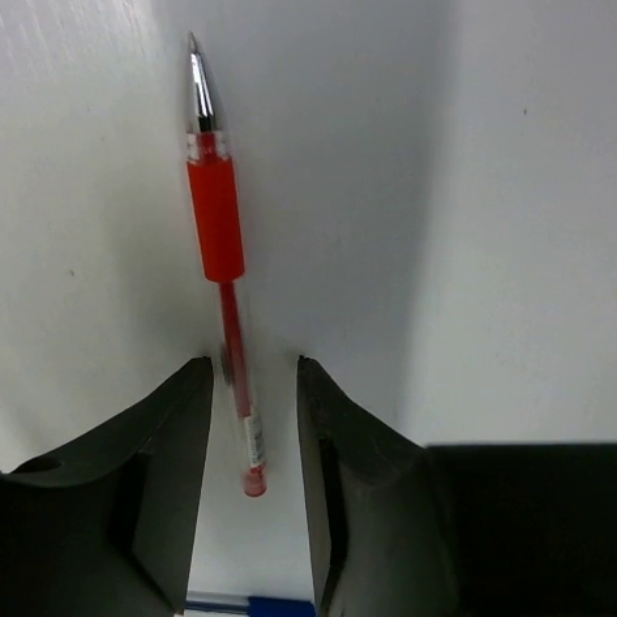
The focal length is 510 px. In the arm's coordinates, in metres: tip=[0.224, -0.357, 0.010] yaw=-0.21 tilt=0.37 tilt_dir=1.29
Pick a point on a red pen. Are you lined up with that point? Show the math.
Red pen: pixel (209, 159)
Spot straight below the gripper: (250, 364)
Offset right in the picture: about -0.007 m
Offset up in the picture: about 0.061 m
Picture right, in the arm's axes = (cos(yaw), sin(yaw)) = (cos(-0.21), sin(-0.21)) = (0.978, -0.208)
Picture up, in the arm's axes = (-sin(yaw), cos(yaw)) = (0.208, 0.978)
Move = offset right * picture right + offset up * picture up = -0.007 * (0.978, -0.208) + 0.061 * (0.208, 0.978) = (0.006, 0.061) m
Goal = tip + move = (0.224, -0.357) + (0.006, 0.061) = (0.230, -0.296) m
Length of the move = sqrt(0.006^2 + 0.061^2) = 0.061 m
Lined up (within 0.02 m)? 0.061 >= 0.02, so no
